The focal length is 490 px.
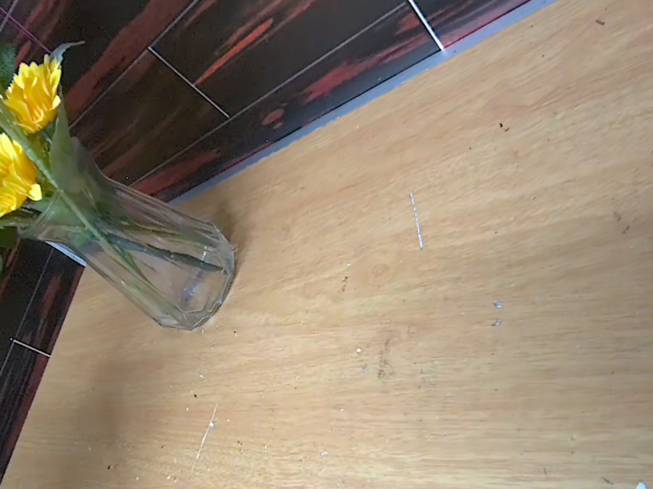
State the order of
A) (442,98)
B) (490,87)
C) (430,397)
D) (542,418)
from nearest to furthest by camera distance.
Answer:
(542,418), (430,397), (490,87), (442,98)

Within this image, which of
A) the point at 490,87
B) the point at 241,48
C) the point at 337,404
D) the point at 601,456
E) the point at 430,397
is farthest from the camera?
the point at 241,48

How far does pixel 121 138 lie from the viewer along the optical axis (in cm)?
59.5

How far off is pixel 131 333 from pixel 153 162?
8.29 inches

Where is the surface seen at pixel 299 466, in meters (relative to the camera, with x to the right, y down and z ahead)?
(-0.019, 0.140, 0.318)

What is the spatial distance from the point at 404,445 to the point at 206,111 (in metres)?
0.41

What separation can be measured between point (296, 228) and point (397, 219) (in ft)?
0.35

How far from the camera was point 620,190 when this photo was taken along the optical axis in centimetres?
29.0

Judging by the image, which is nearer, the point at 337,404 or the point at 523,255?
the point at 523,255

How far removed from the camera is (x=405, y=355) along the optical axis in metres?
0.31

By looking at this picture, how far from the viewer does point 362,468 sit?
0.29 meters

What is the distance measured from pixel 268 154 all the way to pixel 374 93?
13.4cm

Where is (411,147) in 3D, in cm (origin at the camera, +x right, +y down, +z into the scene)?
(6.3, -6.8, 41.1)

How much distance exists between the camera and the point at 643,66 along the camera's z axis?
0.32 meters

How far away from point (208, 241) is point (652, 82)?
33.1 cm

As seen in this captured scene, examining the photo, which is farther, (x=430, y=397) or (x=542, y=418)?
(x=430, y=397)

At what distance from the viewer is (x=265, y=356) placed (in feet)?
1.29

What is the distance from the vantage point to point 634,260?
26.6cm

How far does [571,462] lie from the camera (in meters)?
0.23

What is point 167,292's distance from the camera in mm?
441

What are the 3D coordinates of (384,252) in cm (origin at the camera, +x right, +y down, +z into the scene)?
(4.0, 0.7, 37.2)

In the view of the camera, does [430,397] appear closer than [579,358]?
No

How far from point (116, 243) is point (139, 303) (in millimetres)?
66
